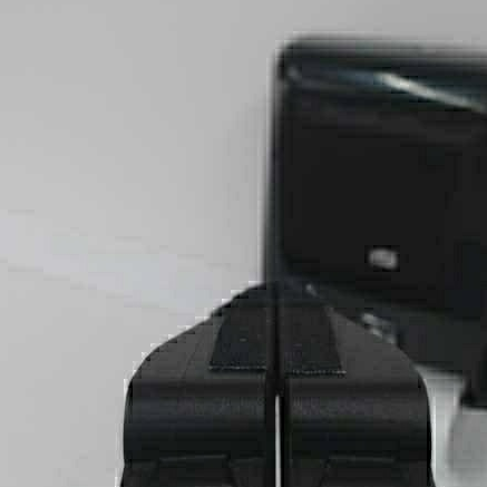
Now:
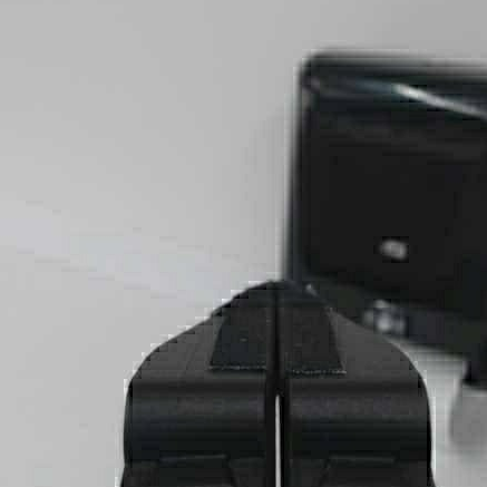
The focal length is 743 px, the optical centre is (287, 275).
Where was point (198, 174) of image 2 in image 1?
[171, 171]
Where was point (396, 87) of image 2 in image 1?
[382, 78]
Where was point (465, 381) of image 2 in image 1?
[464, 399]
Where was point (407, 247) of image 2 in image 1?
[397, 254]
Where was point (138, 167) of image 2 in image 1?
[106, 164]
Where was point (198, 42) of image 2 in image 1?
[167, 27]
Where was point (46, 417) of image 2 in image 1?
[1, 445]
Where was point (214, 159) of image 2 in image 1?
[187, 155]
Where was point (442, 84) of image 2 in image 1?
[435, 75]
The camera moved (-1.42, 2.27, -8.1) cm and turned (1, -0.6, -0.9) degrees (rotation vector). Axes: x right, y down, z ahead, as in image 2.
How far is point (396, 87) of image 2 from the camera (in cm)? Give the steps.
In image 1: (382, 78)
Lens distortion: small
Corrected for the turn = (382, 78) rotated by (-1, 0.6, 0.9) degrees = (392, 93)
Parallax in y = 93 - 87 = 6 px, too small to triangulate
Estimated depth ≈ 74.3 cm
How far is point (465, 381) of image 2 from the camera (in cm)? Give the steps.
In image 1: (464, 399)
Lens distortion: small
Corrected for the turn = (464, 399) rotated by (-1, 0.6, 0.9) degrees = (471, 416)
Parallax in y = 416 - 381 = 35 px
Pixels from centre = 416 - 275 = 141 px
Depth = (focal length * move down - pixels from centre * move ahead) / parallax = (743 * 2.27 - 141 * (-8.1)) / 35 = (1686.61 - (-1142.1)) / 35 = 2828.71 / 35 = 80.8 cm
